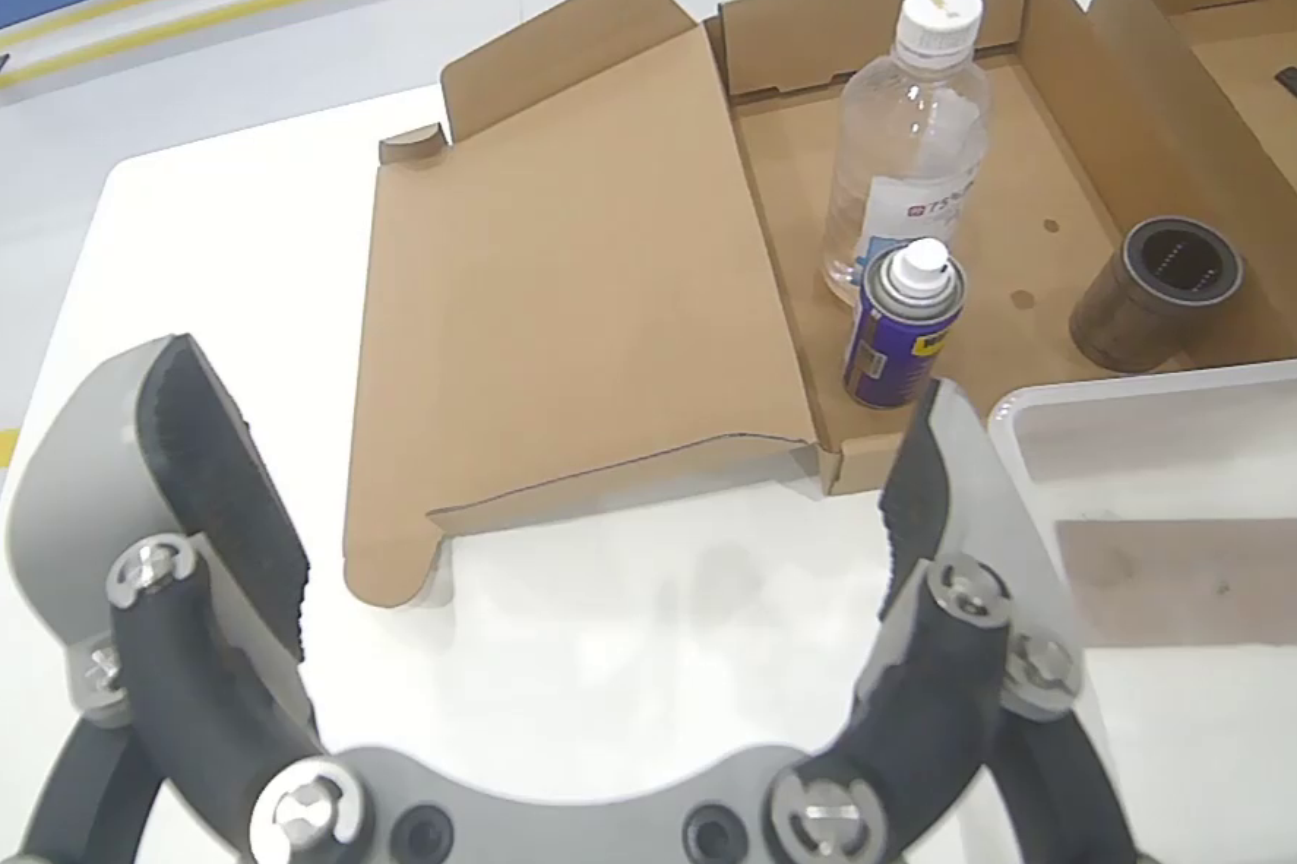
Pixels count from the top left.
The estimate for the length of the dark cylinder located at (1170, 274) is 3.2 inches.
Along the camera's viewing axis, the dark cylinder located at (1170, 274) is 12.9 inches out.
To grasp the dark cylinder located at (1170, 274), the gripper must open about 2.1 inches.
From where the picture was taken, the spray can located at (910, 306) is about 11.8 inches away.
